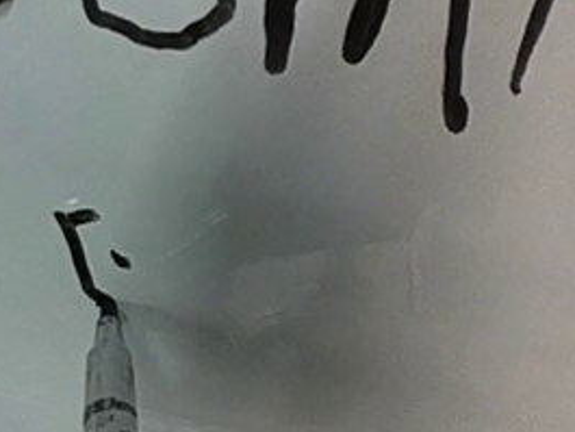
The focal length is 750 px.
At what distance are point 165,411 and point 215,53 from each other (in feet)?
0.239

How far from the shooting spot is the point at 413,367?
132mm

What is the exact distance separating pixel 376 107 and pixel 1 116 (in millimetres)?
61

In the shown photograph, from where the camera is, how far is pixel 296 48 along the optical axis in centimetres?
10.7

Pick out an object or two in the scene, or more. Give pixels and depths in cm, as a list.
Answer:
- short black stroke (77, 252): 12.8 cm

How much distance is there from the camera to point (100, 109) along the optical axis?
11.5 centimetres

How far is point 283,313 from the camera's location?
0.424 ft

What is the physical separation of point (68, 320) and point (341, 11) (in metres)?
0.076

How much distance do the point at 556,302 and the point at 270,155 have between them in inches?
2.17

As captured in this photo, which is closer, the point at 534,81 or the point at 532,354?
the point at 534,81

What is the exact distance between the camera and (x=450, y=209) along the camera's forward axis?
117 mm

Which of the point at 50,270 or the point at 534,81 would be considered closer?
the point at 534,81

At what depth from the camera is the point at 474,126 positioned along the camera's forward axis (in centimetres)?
11.0

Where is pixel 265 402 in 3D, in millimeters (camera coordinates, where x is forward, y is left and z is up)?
(139, 3, -35)

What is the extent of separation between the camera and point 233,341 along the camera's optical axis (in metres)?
0.133

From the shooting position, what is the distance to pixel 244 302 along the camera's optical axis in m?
0.129

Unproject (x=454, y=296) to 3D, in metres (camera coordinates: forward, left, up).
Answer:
(0.124, -0.028, -0.013)
